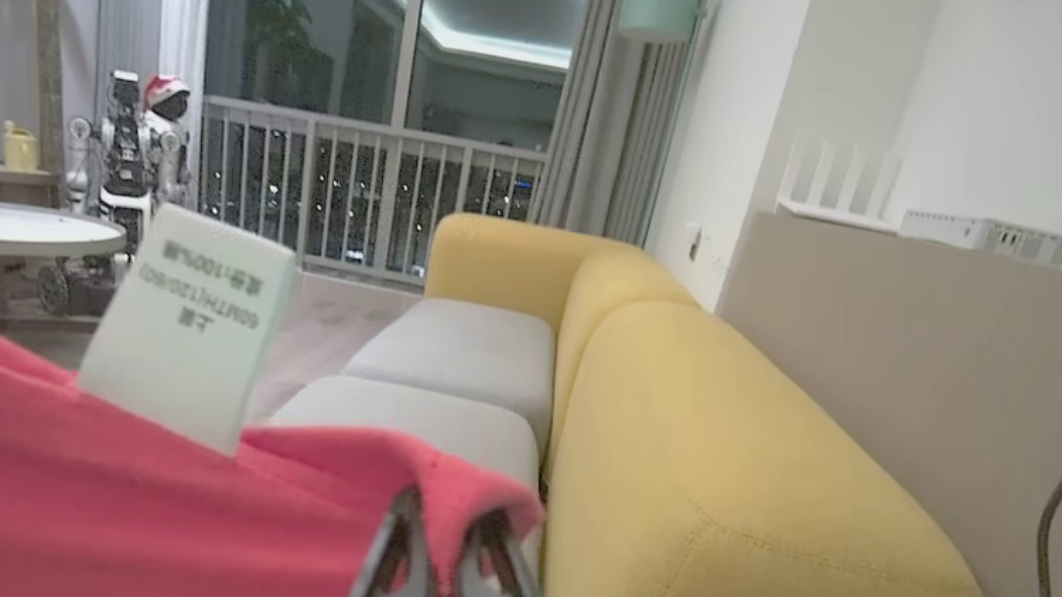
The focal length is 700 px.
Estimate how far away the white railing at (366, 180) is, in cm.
381.4
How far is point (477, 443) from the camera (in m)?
1.382
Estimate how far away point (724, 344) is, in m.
1.116
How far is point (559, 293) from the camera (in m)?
2.683
